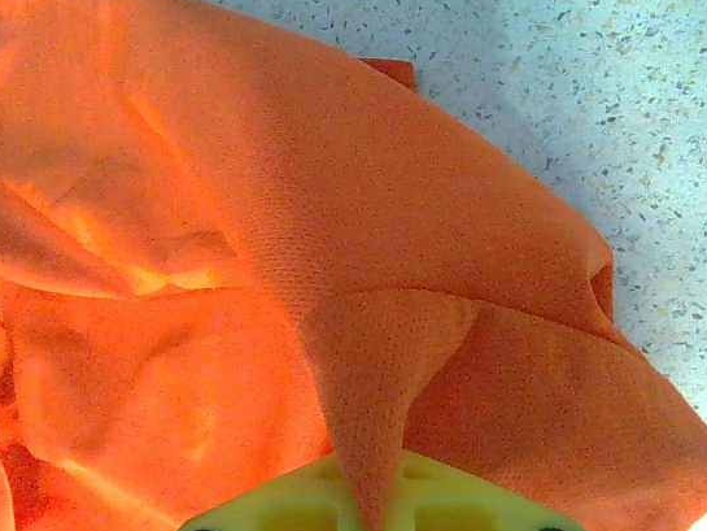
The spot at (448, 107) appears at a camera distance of 8.6 in.
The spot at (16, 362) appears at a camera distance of 10.7 in.
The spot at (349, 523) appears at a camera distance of 2.5 in.
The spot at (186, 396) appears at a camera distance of 9.2 in.
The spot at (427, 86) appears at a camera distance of 8.7 in.
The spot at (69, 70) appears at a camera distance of 9.9 in.
